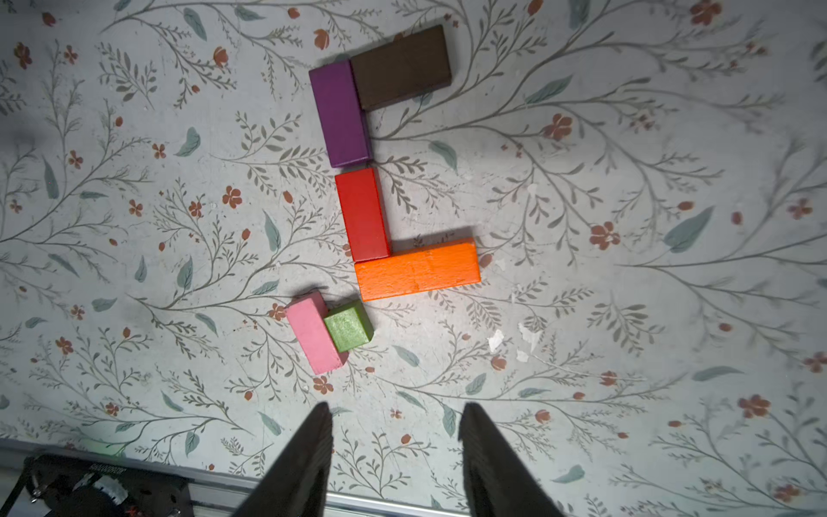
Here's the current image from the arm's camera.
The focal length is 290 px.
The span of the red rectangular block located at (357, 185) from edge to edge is 2.8 cm.
